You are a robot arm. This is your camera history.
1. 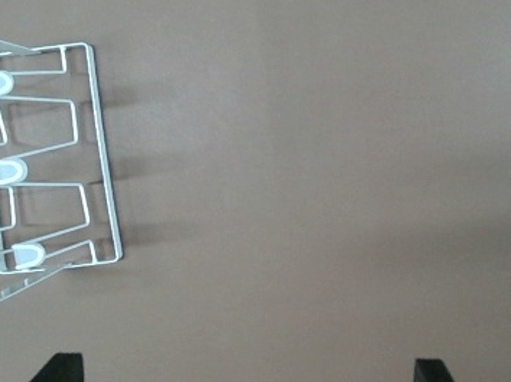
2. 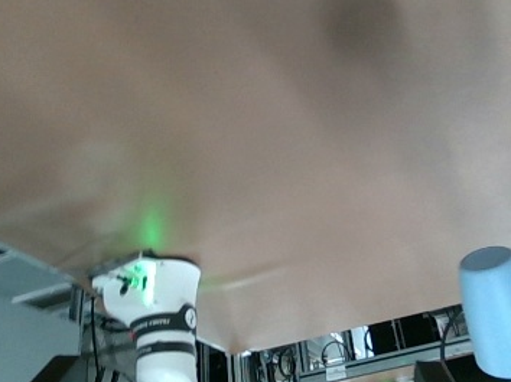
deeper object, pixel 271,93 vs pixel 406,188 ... pixel 406,188
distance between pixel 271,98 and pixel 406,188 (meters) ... 0.35
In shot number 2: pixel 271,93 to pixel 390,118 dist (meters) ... 0.19
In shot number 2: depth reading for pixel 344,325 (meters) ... 1.56
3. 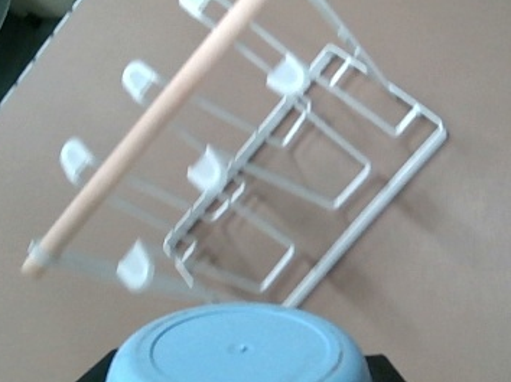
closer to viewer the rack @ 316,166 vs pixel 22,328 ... rack @ 316,166
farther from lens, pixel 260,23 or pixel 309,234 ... pixel 260,23
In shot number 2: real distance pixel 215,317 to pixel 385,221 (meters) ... 0.57
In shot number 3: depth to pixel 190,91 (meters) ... 0.32
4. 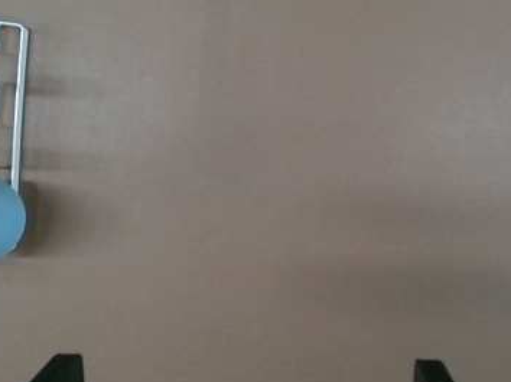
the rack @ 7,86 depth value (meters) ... 0.56
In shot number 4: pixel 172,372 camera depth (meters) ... 0.59
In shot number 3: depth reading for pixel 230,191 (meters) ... 0.49
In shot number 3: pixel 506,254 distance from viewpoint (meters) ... 0.35
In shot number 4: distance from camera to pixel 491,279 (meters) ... 0.59
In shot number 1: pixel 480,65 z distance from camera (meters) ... 0.54
